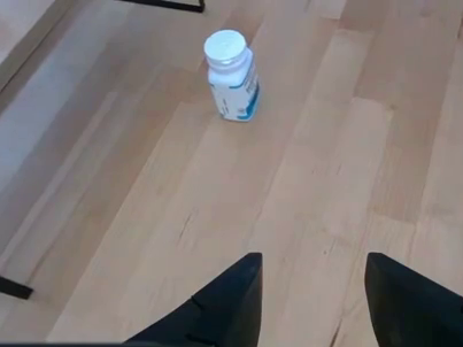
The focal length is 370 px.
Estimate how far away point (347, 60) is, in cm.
43.2
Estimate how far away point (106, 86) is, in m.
0.454
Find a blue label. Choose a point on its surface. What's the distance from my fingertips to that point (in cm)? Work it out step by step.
Where the fingertips would meet: pixel (313, 275), depth ≈ 11.0 cm
Blue label: pixel (237, 101), depth ≈ 37.9 cm
Ahead = object depth - fingertip depth = 37.9 - 11.0 = 26.9 cm
Right of the fingertips ≈ -5.3 cm
Down from the fingertips ≈ -13.0 cm
Straight-line distance = √(ahead² + right² + down²) = √(26.9² + (-5.3)² + (-13.0)²) = 30.3 cm
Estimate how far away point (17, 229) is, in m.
0.381
